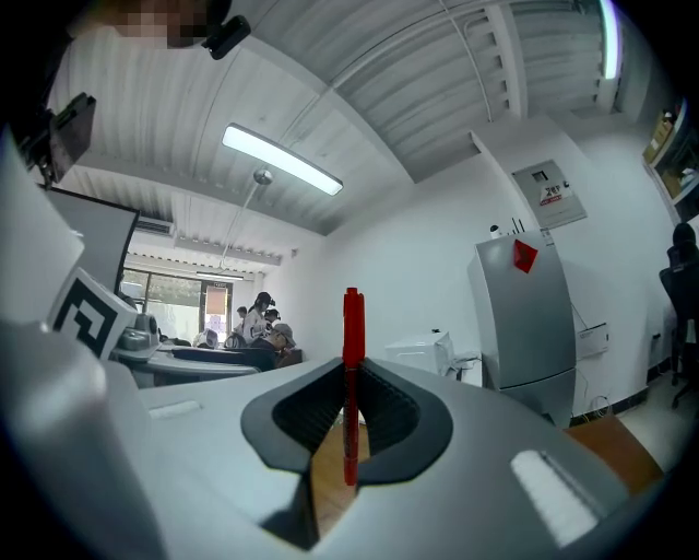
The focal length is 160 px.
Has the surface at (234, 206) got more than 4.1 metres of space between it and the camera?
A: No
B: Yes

A

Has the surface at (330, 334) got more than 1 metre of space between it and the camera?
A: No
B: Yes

B

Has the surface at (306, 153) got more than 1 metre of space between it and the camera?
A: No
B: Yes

B

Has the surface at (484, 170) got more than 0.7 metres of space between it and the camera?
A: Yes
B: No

A

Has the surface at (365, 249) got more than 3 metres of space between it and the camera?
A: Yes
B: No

B

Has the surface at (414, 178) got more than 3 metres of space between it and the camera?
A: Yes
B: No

B

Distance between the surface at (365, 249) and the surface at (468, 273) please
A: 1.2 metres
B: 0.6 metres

A

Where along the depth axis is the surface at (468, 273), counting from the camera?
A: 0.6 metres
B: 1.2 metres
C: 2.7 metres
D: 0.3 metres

B

